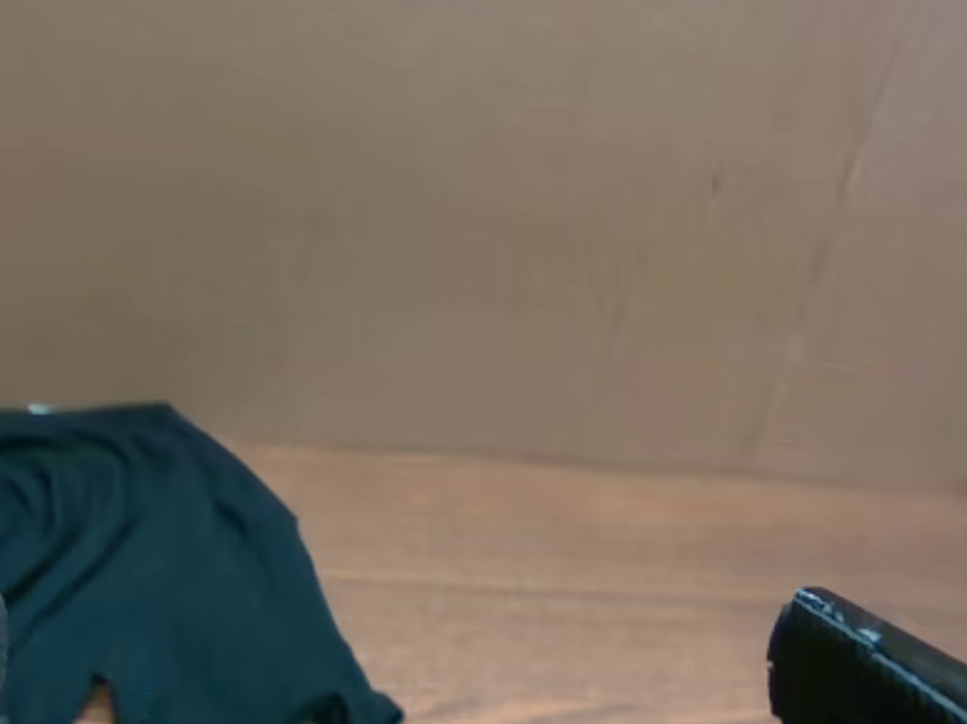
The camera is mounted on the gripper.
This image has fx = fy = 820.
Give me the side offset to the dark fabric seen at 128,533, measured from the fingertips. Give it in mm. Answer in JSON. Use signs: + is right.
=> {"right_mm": -160}
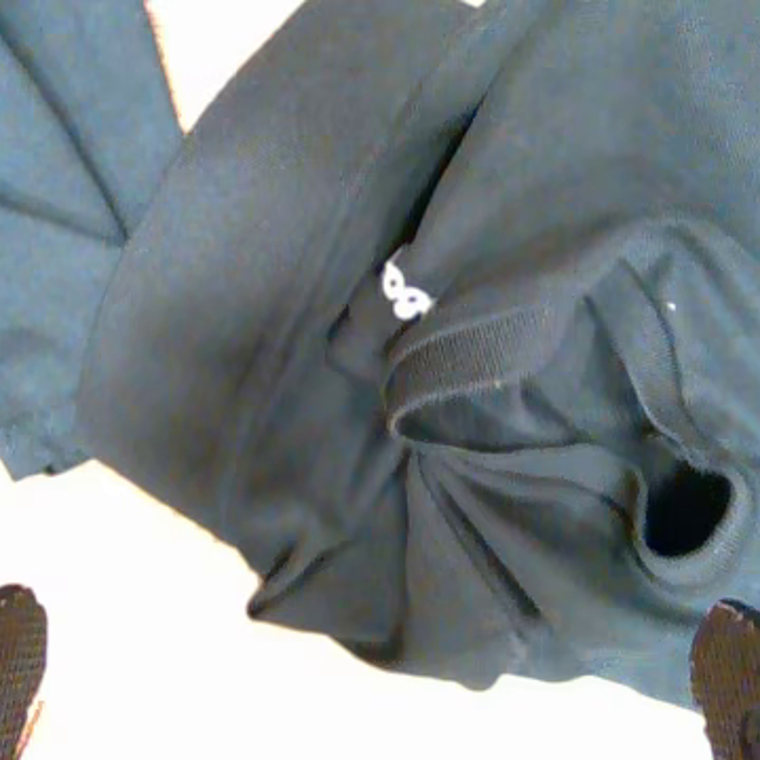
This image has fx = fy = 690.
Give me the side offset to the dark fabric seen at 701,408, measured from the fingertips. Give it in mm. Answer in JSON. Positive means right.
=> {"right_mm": 99}
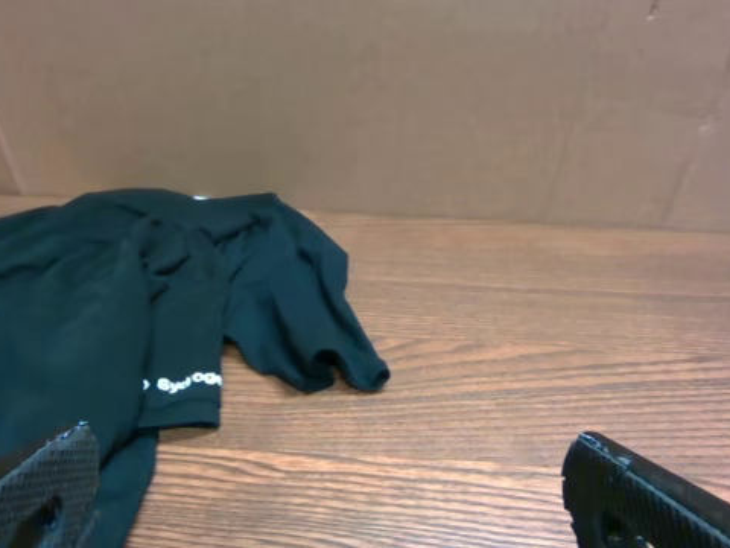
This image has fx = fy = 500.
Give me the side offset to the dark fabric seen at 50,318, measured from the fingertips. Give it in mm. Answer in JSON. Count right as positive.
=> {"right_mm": -217}
